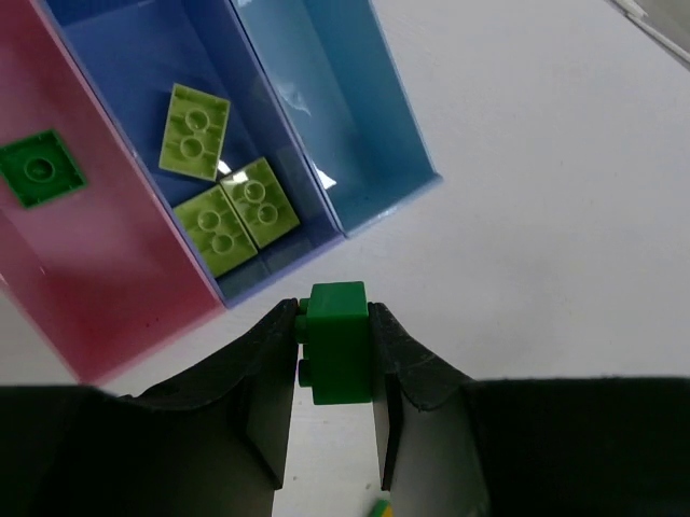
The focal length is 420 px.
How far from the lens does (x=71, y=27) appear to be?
0.226 metres

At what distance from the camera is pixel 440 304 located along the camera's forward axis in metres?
0.365

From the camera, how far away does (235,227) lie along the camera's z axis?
260 millimetres

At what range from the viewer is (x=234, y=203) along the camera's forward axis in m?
0.254

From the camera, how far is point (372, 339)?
0.112 m

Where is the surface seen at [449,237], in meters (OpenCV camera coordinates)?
(0.086, -0.023, 0.360)

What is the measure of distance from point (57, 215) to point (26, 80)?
7.2 cm

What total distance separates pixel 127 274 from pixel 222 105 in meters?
0.117

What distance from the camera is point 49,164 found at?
215mm

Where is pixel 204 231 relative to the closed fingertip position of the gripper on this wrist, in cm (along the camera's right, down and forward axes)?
(-8.1, -3.6, 10.4)

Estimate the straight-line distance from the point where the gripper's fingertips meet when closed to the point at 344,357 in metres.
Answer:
0.025

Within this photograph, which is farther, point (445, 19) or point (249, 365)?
point (445, 19)

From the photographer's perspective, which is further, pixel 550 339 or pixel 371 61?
pixel 550 339

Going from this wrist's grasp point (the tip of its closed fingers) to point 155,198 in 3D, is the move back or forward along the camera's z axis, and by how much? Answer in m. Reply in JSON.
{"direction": "forward", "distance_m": 0.046}

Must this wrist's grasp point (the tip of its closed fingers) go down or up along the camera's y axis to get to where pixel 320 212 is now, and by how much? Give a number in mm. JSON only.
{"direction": "up", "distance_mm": 46}

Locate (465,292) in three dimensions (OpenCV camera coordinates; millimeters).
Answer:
(104, 25, 376)

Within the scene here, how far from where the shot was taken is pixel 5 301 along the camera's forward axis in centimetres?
23.3

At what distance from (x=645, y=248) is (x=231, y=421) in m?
0.555

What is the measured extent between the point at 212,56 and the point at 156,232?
0.365ft

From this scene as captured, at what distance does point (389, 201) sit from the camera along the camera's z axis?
9.90 inches

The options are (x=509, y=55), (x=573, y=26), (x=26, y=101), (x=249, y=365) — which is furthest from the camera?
(x=573, y=26)

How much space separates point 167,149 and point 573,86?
0.370 meters

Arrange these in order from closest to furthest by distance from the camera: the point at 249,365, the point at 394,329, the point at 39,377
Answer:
the point at 249,365, the point at 394,329, the point at 39,377

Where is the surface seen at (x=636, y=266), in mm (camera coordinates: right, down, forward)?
(332, 2, 481)

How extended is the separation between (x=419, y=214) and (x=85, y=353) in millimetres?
248

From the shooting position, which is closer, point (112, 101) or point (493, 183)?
point (112, 101)

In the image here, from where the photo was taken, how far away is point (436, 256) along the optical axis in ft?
1.168
